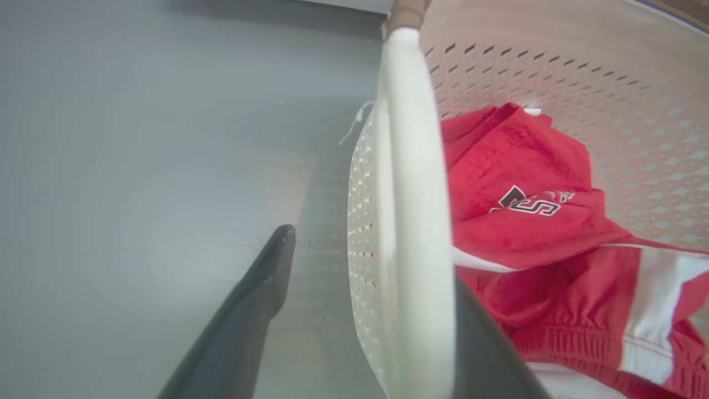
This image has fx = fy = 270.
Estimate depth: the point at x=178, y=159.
18.7 cm.
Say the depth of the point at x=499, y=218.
17.0 cm.
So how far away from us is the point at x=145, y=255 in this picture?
17.4 cm.
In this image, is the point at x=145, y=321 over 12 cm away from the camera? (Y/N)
Y.
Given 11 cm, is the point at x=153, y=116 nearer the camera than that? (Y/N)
N.
